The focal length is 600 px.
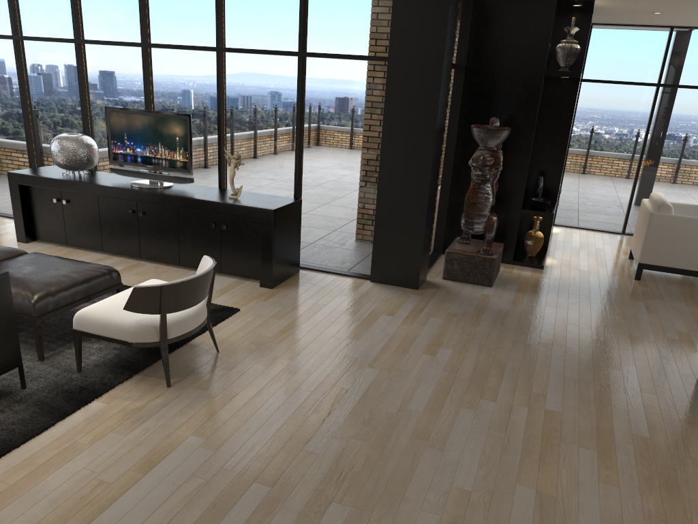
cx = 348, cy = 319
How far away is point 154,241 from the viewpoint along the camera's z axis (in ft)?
19.5

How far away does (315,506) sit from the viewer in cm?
280

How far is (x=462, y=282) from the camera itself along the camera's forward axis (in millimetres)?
6122

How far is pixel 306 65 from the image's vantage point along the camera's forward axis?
18.2 feet

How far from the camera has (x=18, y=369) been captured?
12.5 feet

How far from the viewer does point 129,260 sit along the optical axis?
6090 millimetres

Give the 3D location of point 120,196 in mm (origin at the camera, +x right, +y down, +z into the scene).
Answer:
(-2206, -1184, 5803)

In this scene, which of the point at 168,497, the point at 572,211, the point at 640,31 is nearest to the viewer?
the point at 168,497

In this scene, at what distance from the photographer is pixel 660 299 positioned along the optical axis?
6.04 m

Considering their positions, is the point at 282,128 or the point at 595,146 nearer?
the point at 282,128

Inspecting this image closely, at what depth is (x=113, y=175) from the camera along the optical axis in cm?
640

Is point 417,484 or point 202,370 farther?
point 202,370

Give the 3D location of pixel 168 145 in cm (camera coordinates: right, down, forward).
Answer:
(-174, -167, 579)

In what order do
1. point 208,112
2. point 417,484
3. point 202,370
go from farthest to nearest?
point 208,112 > point 202,370 > point 417,484

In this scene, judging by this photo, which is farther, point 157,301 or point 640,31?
point 640,31

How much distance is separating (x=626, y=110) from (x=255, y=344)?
21.9 ft

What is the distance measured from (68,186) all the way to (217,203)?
1696 mm

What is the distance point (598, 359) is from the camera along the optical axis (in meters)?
4.56

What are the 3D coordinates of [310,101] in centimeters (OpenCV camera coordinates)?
(-36, -205, 566)

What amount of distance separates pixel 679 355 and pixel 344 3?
4065 mm

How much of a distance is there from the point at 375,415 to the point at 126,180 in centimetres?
405

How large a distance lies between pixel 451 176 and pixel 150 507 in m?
5.15

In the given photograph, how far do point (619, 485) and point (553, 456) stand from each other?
1.17 ft
